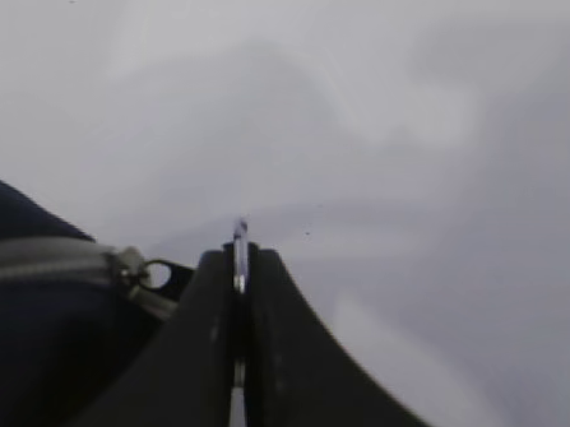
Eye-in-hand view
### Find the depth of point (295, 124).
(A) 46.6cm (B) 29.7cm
B

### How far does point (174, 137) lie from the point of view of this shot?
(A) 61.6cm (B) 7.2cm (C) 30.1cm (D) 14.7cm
C

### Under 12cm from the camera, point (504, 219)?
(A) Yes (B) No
B

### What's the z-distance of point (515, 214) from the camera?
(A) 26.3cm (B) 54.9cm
A

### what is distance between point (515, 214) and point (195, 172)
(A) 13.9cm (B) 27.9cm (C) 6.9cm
A

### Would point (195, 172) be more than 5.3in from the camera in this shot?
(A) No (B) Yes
B

